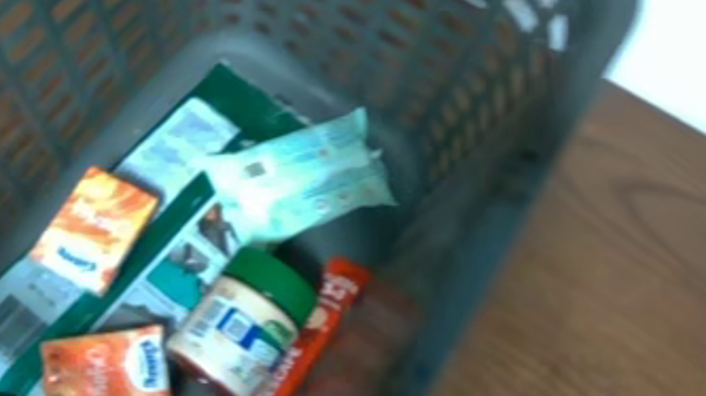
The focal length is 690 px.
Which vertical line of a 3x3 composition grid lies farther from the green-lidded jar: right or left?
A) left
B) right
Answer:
B)
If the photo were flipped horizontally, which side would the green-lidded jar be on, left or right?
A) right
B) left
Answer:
A)
